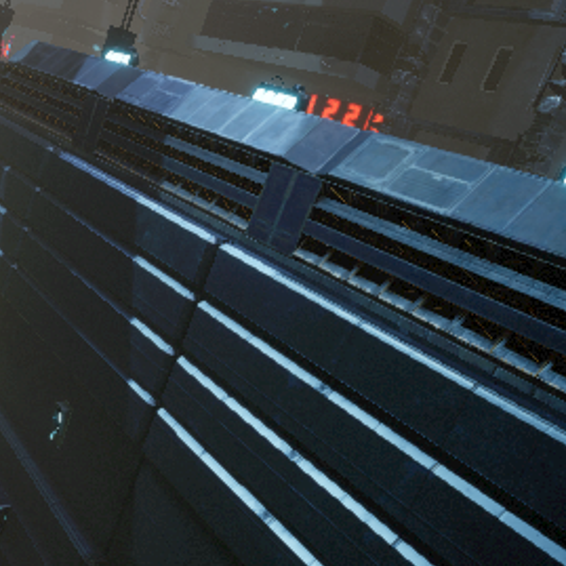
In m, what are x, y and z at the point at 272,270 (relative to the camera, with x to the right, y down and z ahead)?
(-0.21, -0.18, 9.36)

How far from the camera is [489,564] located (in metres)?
7.03

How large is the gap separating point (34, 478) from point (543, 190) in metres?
10.2

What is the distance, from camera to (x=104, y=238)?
39.5 ft

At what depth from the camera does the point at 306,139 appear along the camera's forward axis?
10272 millimetres

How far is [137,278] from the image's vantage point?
11208 millimetres

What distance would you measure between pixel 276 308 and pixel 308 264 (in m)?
1.03

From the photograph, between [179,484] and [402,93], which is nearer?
[179,484]

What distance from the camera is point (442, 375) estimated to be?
7558 millimetres

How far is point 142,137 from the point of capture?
504 inches

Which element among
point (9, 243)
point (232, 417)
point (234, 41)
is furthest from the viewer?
point (234, 41)

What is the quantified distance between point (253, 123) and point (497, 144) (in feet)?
33.6

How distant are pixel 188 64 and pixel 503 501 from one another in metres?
28.0

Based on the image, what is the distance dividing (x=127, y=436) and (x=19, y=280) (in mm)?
5010

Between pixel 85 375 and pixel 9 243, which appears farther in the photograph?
pixel 9 243

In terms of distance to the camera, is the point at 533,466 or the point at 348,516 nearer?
the point at 533,466

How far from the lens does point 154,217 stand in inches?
437

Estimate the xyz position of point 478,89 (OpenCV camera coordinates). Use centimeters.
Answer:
(557, -585, 2209)

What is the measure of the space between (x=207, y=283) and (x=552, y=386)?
470 centimetres

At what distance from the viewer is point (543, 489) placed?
6.82m

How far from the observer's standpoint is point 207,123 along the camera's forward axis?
37.6ft

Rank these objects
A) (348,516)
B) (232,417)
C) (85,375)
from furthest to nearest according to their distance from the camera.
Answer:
(85,375)
(232,417)
(348,516)

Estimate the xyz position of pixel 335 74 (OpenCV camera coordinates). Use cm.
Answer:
(142, -646, 2168)
